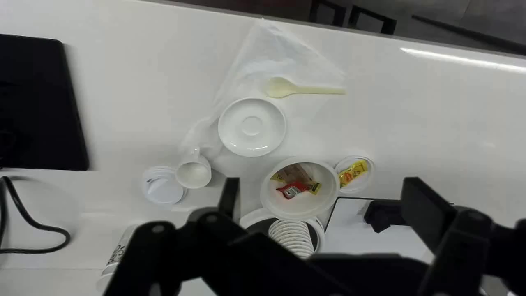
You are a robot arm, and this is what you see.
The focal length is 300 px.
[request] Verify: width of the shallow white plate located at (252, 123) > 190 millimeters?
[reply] Nope
